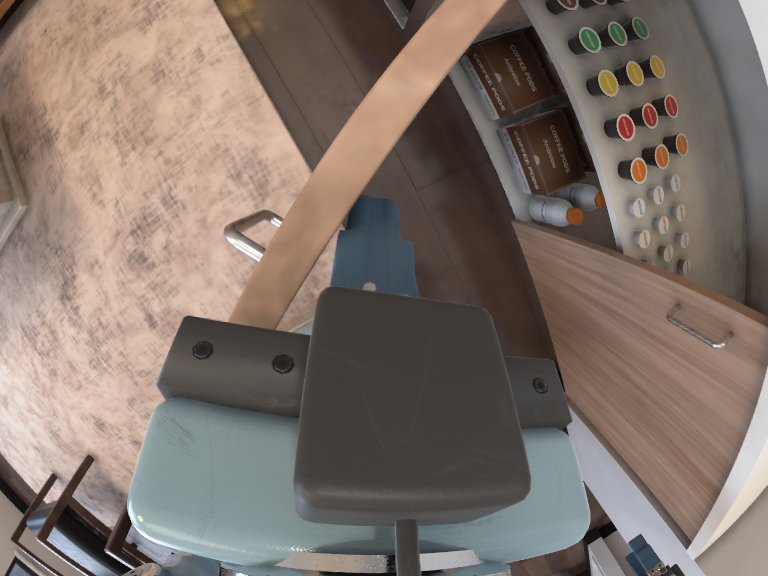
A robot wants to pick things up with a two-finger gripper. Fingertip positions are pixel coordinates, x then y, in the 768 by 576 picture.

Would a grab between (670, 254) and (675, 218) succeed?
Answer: No

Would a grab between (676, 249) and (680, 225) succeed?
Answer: Yes

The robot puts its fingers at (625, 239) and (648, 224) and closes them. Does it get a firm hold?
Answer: Yes

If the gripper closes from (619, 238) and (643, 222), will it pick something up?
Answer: No

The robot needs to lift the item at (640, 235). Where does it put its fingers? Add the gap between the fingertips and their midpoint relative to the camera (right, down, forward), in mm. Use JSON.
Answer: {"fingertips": [[634, 251], [641, 223]], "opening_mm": 56, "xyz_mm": [480, -96, 521]}

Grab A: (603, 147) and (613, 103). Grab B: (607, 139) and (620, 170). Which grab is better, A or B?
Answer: A

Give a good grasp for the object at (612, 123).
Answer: [[609, 109], [616, 147]]

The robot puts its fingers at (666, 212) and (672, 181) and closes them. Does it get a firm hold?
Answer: No

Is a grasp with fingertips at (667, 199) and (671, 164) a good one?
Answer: Yes

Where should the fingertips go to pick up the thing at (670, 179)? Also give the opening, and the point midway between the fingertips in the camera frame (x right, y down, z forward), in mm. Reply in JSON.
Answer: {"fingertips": [[668, 195], [669, 168]], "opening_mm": 54, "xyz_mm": [565, -210, 493]}

